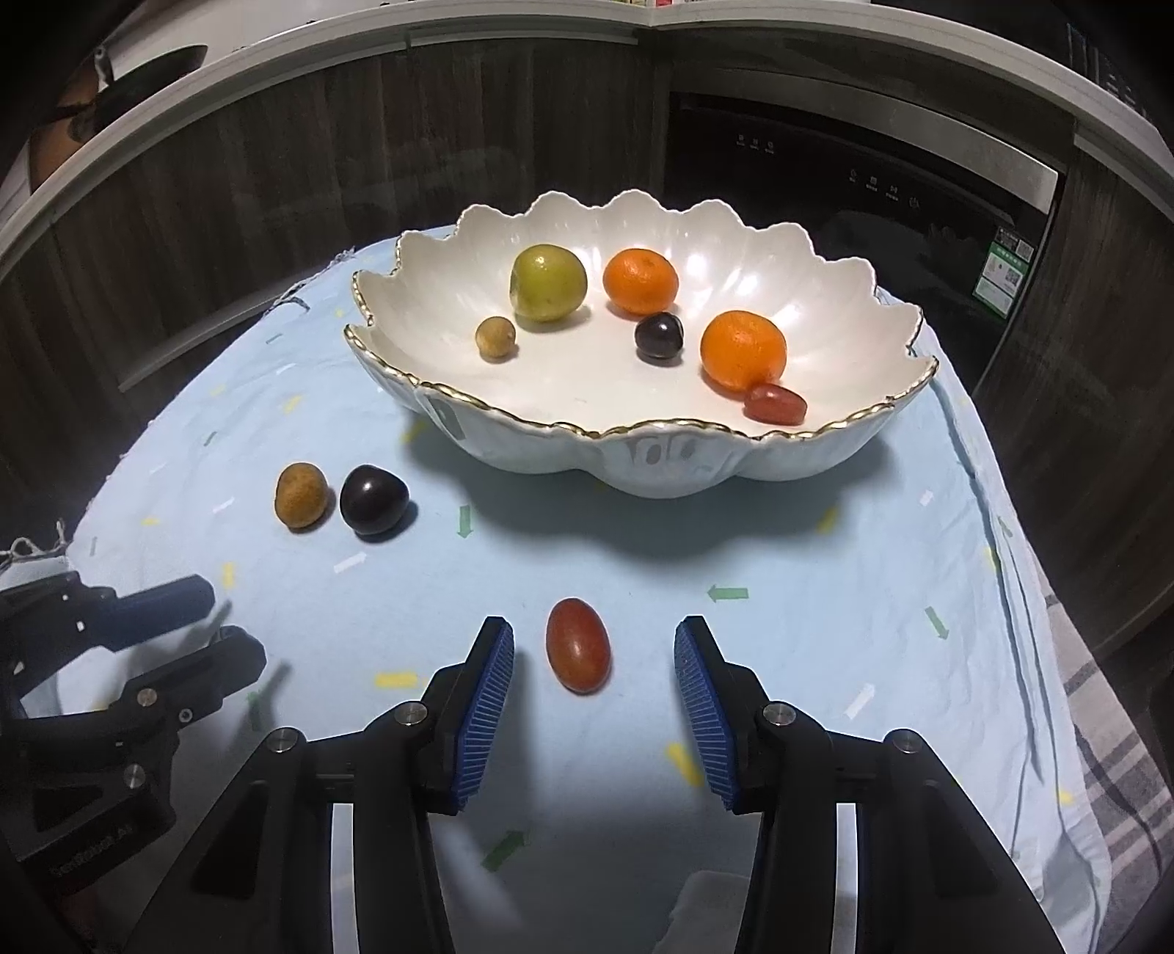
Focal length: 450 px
1. Which lies at the greater depth: the red oval fruit at column 577, row 643 or the scalloped bowl at column 577, row 398? Reply in plain English.
the scalloped bowl
2. To pick up the red oval fruit at column 577, row 643, how wide is it across (meters)? Reply in plain English.
My estimate is 0.019 m.
3. distance camera the green fruit at column 548, row 279
(in meters) Reply in plain English.
I'd estimate 0.228 m.
